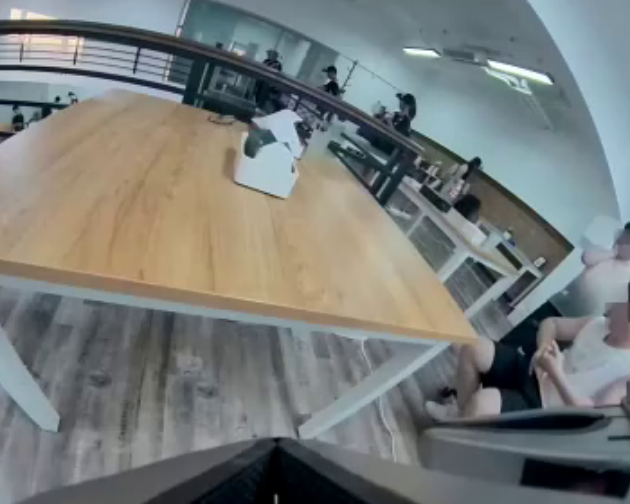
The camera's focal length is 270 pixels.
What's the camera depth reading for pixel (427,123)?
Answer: That's 597.2cm.
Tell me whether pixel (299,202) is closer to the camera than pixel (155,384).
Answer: yes
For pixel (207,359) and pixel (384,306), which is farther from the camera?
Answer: Farther: pixel (207,359)
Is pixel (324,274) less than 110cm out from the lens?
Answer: yes
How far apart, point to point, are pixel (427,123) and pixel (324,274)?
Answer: I'd say 677.8cm.
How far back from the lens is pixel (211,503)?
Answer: 5.0cm, roughly.
